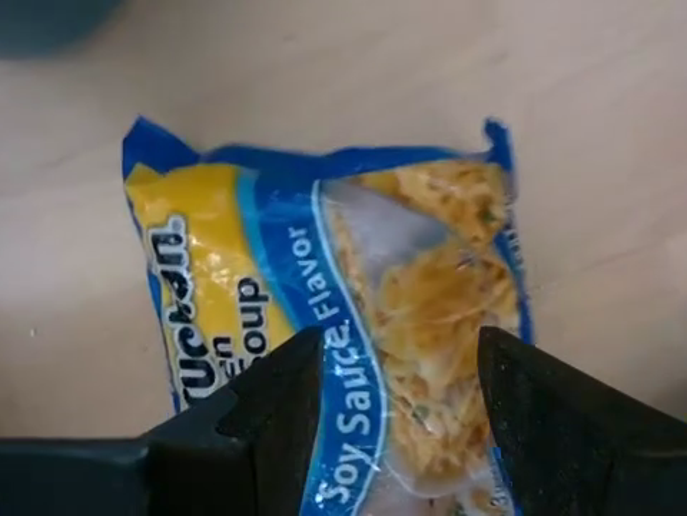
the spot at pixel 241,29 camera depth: 15.5 centimeters
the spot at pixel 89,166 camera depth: 16.3 centimeters
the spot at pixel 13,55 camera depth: 15.9 centimeters
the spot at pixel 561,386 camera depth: 7.2 centimeters
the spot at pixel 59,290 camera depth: 16.9 centimeters
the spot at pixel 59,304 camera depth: 16.9 centimeters
